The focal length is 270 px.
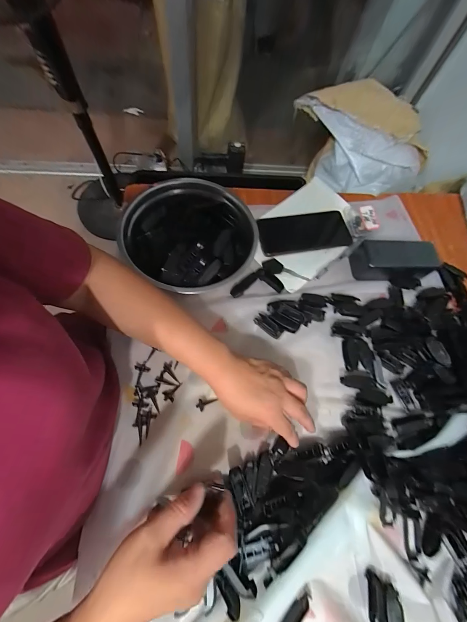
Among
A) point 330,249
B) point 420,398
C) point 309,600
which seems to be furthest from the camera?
point 330,249

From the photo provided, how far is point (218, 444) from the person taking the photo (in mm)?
351

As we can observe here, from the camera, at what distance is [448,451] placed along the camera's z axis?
345 mm

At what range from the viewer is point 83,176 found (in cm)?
113.7

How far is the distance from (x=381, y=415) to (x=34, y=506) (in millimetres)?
398

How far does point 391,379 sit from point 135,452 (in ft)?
1.235

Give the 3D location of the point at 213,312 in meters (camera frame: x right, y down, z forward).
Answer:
(-0.031, 0.002, 0.408)

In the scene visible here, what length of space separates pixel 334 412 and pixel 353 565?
16.8 cm

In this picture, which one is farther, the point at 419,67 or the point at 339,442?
the point at 419,67

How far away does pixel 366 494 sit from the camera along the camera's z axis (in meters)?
0.330

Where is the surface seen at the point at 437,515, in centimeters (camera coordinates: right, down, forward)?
(25.1, 25.1, 32.8)

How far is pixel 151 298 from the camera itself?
0.995 feet

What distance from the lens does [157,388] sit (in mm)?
368

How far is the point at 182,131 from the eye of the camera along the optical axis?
4.080 ft

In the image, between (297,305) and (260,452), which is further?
(297,305)

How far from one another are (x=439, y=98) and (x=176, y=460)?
1.371 meters

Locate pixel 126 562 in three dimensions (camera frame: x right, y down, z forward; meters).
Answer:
(-0.080, 0.188, 0.199)

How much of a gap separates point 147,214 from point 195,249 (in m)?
0.104

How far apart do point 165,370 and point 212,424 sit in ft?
0.322

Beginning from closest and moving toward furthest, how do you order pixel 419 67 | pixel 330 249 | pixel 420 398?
pixel 420 398 < pixel 330 249 < pixel 419 67

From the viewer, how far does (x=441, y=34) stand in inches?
29.80

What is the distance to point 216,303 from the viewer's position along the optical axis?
0.415m

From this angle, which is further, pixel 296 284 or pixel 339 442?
pixel 296 284
